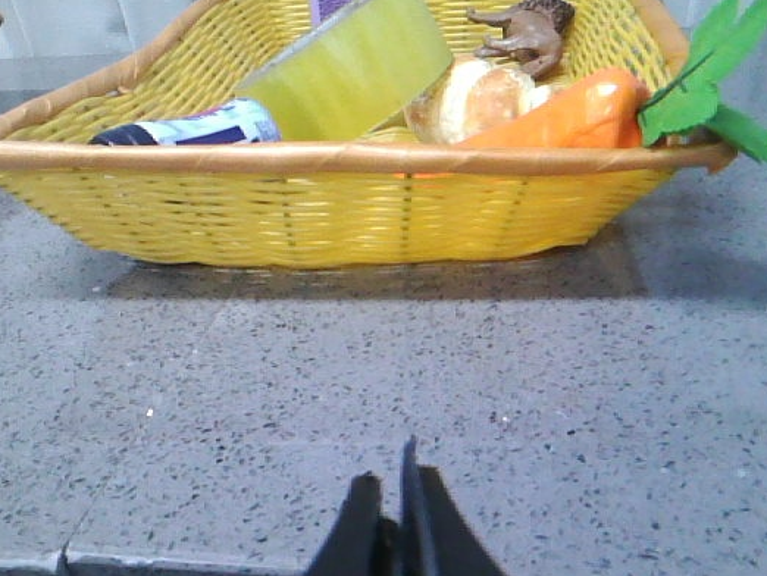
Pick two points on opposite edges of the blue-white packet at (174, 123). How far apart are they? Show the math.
Actual span ≈ 7.1 cm
Edges: (114, 127), (273, 119)
Apparent span = √((273 − 114)² + (127 − 119)²) = 159 px
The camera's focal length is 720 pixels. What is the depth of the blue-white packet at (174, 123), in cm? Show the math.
Distance from the camera = focal length × actual span ÷ apparent span = 720 × 7.1 ÷ 159 = 32.2 cm
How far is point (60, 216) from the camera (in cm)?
29.8
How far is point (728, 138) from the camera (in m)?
0.23
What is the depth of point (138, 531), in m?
0.20
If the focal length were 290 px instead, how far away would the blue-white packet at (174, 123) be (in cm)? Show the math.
Distance from the camera = focal length × actual span ÷ apparent span = 290 × 7.1 ÷ 159 = 12.9 cm
